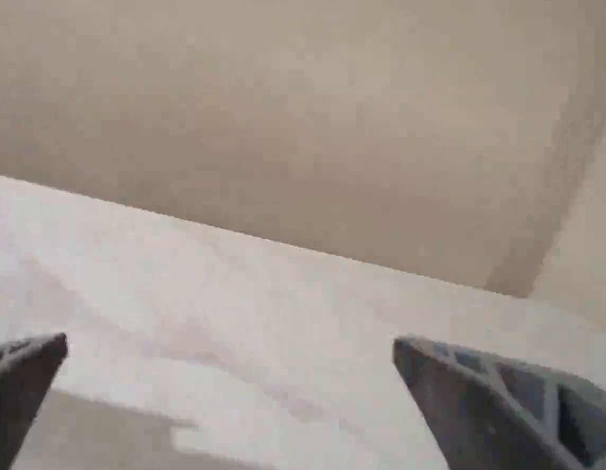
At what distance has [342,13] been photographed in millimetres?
873

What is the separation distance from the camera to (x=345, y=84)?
92.4 cm

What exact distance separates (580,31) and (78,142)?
0.954 meters

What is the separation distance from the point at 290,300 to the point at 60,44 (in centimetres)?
60.6

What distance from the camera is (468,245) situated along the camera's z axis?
1.085 metres

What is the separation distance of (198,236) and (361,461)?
1.386 ft

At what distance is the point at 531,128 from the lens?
3.264ft

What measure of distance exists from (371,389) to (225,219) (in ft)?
1.760

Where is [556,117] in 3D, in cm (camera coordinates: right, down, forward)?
(49.1, -22.2, 98.9)

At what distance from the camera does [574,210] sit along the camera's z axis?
1.065m

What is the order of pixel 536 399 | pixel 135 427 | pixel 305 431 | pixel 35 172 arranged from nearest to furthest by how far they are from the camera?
pixel 536 399
pixel 135 427
pixel 305 431
pixel 35 172

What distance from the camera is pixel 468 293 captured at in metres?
0.888

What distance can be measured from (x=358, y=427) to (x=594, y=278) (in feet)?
2.285

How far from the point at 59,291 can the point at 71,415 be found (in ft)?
0.594

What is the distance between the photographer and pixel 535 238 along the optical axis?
1.093 m

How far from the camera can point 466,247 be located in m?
1.087

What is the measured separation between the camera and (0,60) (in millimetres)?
833

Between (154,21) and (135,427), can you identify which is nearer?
(135,427)

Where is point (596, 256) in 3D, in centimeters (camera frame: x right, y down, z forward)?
(55.5, 4.4, 98.4)

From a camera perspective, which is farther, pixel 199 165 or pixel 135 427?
pixel 199 165

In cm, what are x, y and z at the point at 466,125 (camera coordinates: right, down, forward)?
(31.2, -20.4, 98.0)

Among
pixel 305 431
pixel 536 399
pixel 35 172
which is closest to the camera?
pixel 536 399

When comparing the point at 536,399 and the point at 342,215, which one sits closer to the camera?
the point at 536,399
